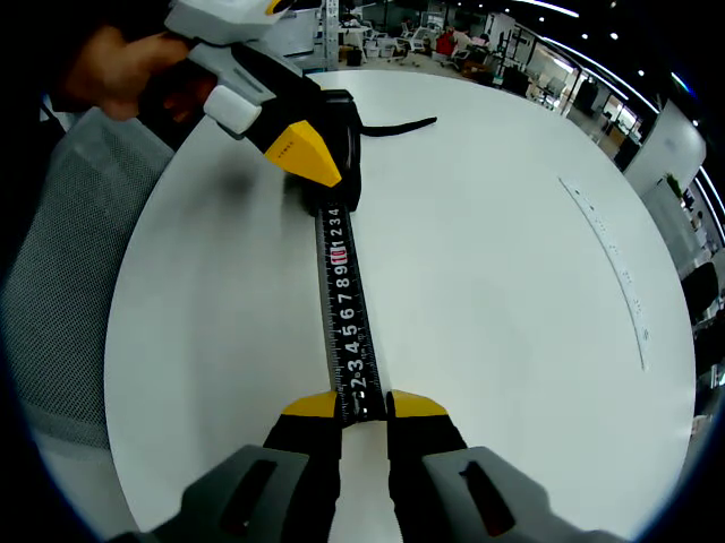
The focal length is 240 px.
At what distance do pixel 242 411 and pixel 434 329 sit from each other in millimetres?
130

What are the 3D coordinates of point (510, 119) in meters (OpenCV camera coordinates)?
(0.289, -0.324, 0.336)

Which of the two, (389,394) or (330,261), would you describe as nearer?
(389,394)

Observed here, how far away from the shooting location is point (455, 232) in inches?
7.13

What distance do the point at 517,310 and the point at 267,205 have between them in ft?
0.72

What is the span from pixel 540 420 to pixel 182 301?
11.01 inches

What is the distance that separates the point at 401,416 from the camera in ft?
0.27

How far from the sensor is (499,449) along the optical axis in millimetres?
107

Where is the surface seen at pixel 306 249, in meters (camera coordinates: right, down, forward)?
(-0.044, -0.022, 0.167)

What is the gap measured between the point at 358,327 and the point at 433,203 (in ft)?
0.43

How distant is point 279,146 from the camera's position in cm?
11.2

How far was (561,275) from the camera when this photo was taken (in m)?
0.17

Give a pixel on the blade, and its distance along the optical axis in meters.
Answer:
(343,283), 0.136 meters

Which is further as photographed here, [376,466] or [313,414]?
[376,466]

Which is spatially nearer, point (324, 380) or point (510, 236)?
point (324, 380)

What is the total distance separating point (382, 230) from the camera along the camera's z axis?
178 millimetres

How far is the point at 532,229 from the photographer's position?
0.629 feet

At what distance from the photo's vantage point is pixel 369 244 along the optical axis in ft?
0.56
